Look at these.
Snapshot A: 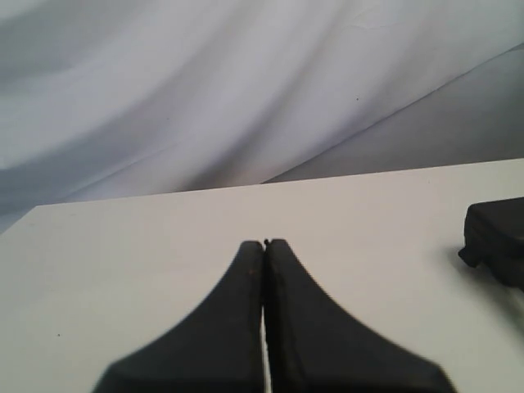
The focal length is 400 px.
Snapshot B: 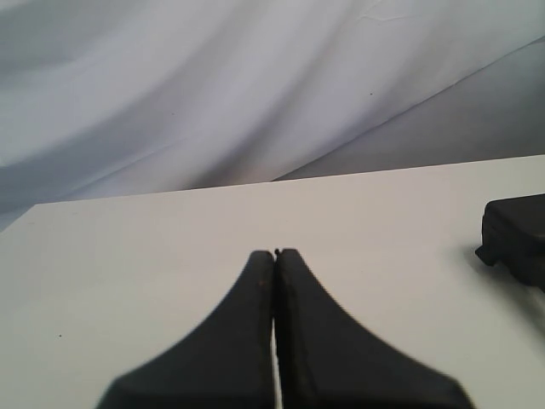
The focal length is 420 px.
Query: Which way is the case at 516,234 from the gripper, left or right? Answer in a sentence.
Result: To bring the tool in line with the case at 516,234, nudge it right.
